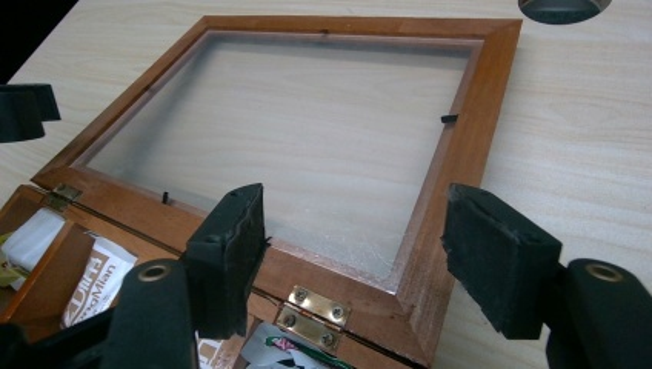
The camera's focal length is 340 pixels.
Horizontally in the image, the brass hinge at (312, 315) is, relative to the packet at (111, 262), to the right.
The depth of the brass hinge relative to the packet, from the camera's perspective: closer.
